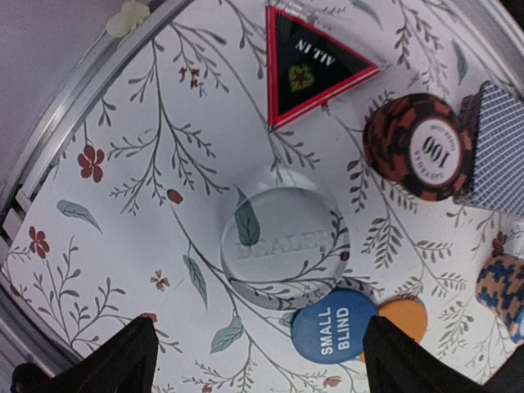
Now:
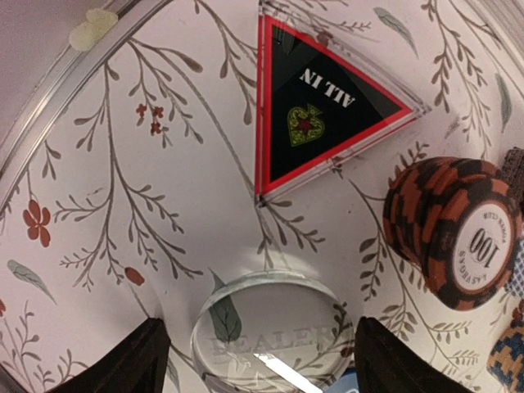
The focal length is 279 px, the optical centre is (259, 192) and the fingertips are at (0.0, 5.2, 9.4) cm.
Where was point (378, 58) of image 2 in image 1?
[352, 32]
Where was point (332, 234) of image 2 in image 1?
[325, 156]
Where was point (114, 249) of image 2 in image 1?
[159, 175]
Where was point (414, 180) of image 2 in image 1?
[381, 111]
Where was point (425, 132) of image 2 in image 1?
[391, 83]
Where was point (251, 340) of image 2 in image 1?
[268, 244]
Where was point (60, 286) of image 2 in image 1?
[108, 215]
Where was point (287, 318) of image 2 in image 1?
[296, 222]
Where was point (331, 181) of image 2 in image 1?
[321, 117]
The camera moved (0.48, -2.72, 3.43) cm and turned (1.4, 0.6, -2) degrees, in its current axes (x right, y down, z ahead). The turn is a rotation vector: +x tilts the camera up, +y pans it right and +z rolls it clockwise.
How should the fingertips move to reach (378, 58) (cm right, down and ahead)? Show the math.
Same point in image 1: (352, 32)
Lens distortion: too large to triangulate
Estimated depth ≈ 8.7 cm
Right of the camera ≈ 4.3 cm
Down from the camera ≈ -4.8 cm
Offset = (right, down, depth) - fingertips = (4.3, -4.8, 8.7) - (0.0, 5.2, 9.4) = (4.3, -10.0, -0.7) cm
Between the fingers? no
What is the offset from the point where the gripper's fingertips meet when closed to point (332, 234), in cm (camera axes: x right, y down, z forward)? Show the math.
Same point in image 1: (325, 156)
Lens distortion: small
Without the rotation = (325, 156) rotated by (-1.4, -0.6, 2) degrees = (323, 165)
Shift in y = 165 - 234 = -69 px
Pixels from centre = 165 - 192 = -27 px
Depth = (focal length · move down - pixels from centre · move ahead) / shift = (279 · (-2.72) - (-27) · 3.43) / (-69) = (-758.88 - (-92.61)) / (-69) = -666.27 / (-69) = 9.7 cm
Right of the camera = (x - centre x) · depth / focal length = (332 - 259) · 9.7 / 279 = 2.5 cm
Down from the camera = (y - centre y) · depth / focal length = (234 - 192) · 9.7 / 279 = 1.5 cm
Offset = (right, down, depth) - fingertips = (2.5, 1.5, 9.7) - (0.0, 5.2, 9.4) = (2.5, -3.7, 0.3) cm
Between the fingers? no
